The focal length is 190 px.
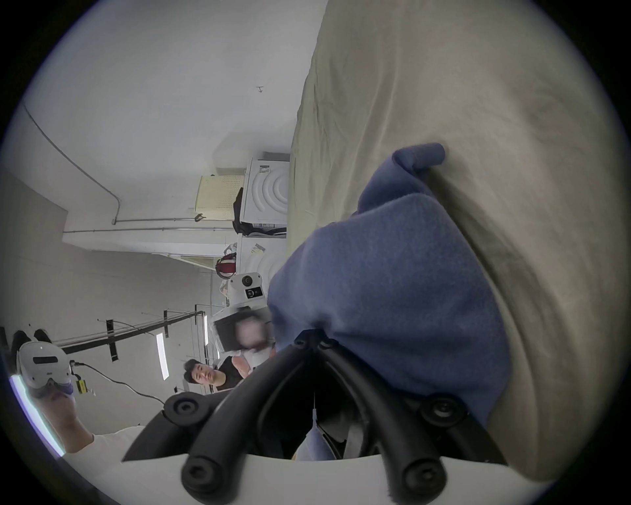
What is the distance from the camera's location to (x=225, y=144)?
1266mm

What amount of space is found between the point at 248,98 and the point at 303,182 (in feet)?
3.132

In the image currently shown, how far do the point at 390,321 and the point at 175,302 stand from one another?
4214 millimetres

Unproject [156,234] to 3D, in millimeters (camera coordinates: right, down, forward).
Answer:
(-2177, -246, 1948)

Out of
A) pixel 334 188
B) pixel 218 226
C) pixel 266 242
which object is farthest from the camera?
pixel 218 226

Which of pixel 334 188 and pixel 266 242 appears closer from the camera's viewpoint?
pixel 334 188

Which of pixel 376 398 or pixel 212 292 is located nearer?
pixel 376 398

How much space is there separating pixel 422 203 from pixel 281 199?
4.366 feet

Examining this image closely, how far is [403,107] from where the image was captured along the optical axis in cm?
8.3

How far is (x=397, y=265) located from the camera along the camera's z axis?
0.212ft

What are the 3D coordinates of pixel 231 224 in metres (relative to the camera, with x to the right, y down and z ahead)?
(-1.014, -0.343, 2.088)

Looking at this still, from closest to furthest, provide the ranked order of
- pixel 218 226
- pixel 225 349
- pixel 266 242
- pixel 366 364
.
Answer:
pixel 366 364
pixel 225 349
pixel 266 242
pixel 218 226

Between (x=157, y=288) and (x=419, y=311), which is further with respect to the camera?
(x=157, y=288)

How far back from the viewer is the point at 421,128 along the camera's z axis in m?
0.073

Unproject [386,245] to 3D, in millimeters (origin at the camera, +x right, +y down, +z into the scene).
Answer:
(27, -3, 67)

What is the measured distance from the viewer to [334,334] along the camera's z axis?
0.087 metres

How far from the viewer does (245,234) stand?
1.238 metres

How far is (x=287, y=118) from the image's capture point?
1066mm

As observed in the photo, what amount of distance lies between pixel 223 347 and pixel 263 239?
3.654 feet

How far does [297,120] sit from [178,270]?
382.9cm

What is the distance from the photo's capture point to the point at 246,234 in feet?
4.088

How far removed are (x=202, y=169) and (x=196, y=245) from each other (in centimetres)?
98.9

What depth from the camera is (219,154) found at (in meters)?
1.376
